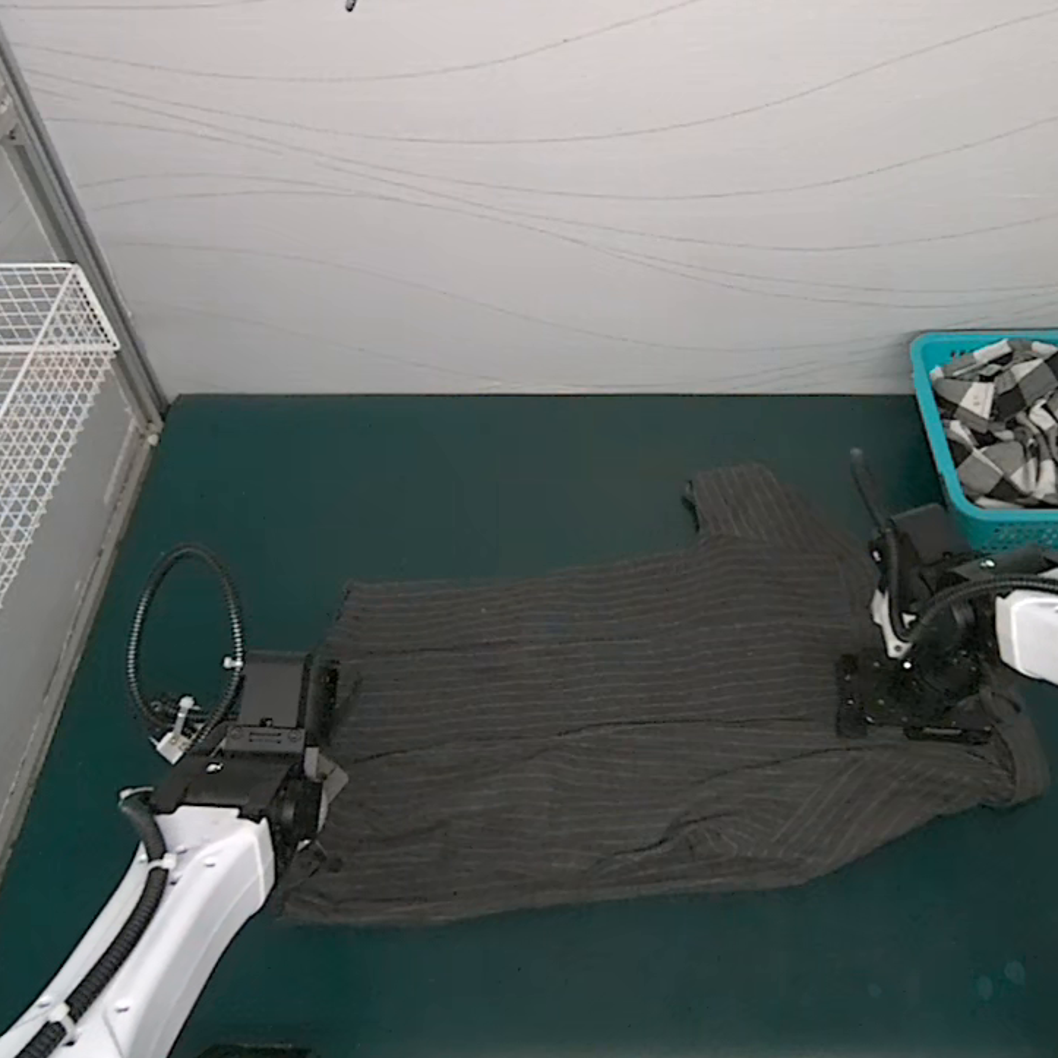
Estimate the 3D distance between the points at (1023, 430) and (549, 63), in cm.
60.4
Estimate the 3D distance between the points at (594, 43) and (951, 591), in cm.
57.7
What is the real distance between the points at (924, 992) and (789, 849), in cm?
14.5
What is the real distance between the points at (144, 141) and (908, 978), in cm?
99.9
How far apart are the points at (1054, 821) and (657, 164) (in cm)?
69.8
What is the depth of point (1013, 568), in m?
0.690
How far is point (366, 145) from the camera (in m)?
1.033
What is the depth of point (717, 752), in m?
0.955
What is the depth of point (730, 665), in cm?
101.6
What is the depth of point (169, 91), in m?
0.981
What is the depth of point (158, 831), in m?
0.568
